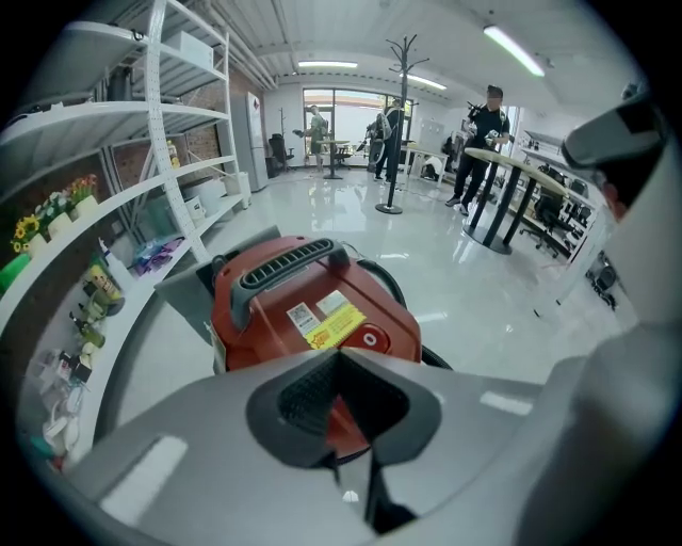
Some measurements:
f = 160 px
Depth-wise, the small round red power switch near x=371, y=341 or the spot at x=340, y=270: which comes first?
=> I'd say the small round red power switch near x=371, y=341.
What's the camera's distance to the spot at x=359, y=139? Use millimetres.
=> Maybe 4013 mm.
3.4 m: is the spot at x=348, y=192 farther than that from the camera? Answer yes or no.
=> No
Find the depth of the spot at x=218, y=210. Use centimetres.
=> 105.9 cm, roughly.
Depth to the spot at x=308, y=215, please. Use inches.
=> 53.5 in or so.
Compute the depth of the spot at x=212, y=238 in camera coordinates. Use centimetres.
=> Roughly 107.8 cm from the viewpoint.
